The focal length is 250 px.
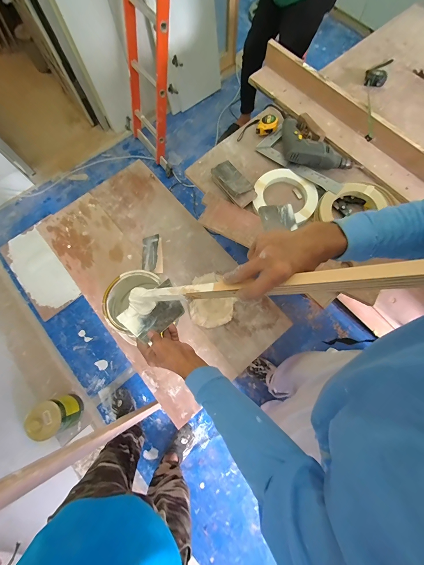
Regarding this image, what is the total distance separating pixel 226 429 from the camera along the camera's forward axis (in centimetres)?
39.2

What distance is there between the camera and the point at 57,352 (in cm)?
142.7

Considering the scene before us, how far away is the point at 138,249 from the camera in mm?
882

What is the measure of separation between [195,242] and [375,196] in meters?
0.57

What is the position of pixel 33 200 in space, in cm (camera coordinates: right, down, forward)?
(-127.9, -58.4, 176.7)

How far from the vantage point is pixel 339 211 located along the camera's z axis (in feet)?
2.42

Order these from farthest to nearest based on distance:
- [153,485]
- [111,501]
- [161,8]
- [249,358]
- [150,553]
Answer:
1. [161,8]
2. [153,485]
3. [249,358]
4. [111,501]
5. [150,553]

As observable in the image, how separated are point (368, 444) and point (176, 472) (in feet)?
3.56

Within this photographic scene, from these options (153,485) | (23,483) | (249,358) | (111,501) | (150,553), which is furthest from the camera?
(153,485)

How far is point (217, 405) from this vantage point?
0.41 m

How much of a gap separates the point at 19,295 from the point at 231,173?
1544 millimetres

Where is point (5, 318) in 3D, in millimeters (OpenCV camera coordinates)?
(-1232, 214, 1471)

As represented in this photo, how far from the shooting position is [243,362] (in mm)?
765

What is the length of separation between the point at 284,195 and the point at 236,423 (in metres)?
0.67

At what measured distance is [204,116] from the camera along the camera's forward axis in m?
2.01

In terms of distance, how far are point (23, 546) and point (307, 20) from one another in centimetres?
239.1

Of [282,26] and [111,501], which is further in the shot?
[282,26]

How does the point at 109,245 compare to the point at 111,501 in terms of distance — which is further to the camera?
the point at 109,245

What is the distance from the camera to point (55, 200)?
1.77 metres

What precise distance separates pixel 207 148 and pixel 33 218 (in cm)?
136.5

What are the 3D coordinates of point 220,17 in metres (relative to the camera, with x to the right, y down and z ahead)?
(0.056, -1.862, 1.731)

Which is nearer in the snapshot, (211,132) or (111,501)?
(111,501)

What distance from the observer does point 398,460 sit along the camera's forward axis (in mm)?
218
